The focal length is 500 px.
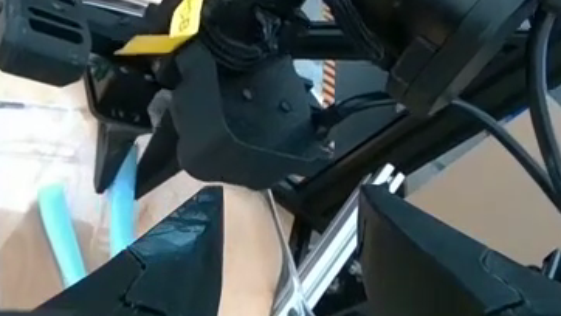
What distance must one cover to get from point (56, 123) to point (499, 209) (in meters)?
1.885

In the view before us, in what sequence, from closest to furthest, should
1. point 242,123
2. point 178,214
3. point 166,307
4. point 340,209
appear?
1. point 166,307
2. point 178,214
3. point 242,123
4. point 340,209

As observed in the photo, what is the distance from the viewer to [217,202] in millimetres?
97

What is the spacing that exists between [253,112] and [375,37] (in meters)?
0.053

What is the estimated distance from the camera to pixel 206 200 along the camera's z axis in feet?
0.315

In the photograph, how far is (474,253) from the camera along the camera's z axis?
0.075 metres

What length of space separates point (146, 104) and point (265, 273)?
213mm

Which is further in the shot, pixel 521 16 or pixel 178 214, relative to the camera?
pixel 521 16

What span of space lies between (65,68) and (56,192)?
138 mm

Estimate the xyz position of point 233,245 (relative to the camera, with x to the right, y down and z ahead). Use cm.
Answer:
(-3.8, 6.8, 39.7)

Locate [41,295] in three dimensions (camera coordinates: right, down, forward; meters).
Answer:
(-0.138, 0.079, 0.283)

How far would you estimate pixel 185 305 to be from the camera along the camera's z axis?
6.8 cm

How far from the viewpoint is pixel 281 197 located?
0.450 m

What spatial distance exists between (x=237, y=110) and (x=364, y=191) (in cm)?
9.3

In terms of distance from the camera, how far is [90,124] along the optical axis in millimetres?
362

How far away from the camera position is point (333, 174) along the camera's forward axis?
0.426m

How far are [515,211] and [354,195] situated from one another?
1720mm

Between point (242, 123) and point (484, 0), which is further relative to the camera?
point (242, 123)

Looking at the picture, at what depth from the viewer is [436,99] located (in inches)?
7.08

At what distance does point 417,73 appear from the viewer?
178 millimetres

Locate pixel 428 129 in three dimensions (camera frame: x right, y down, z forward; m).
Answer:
(0.106, -0.021, 0.370)

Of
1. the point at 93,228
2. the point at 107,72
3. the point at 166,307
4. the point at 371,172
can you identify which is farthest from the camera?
the point at 371,172

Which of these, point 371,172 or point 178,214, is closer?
point 178,214
